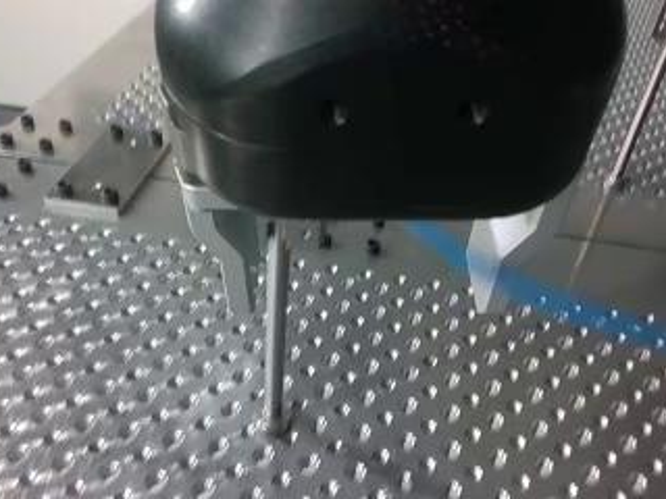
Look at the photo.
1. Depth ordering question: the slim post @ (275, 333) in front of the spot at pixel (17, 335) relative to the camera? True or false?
true
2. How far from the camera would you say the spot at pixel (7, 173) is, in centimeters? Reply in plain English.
The spot at pixel (7, 173) appears at a camera distance of 42.6 centimetres.
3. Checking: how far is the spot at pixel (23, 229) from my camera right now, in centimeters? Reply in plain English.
In camera coordinates, the spot at pixel (23, 229) has a depth of 37.9 centimetres.
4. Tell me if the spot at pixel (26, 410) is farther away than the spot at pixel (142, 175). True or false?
false
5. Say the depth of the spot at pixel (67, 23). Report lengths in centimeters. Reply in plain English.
The distance from the camera to the spot at pixel (67, 23) comes out to 163.6 centimetres.
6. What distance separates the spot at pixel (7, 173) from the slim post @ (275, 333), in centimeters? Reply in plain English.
The Euclidean distance from the spot at pixel (7, 173) to the slim post @ (275, 333) measures 27.8 centimetres.
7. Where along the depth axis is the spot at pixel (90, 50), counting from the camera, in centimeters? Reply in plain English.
The spot at pixel (90, 50) is at a depth of 167.8 centimetres.
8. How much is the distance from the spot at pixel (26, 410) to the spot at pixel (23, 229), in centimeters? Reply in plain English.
A string stretched from the spot at pixel (26, 410) to the spot at pixel (23, 229) would measure 14.0 centimetres.
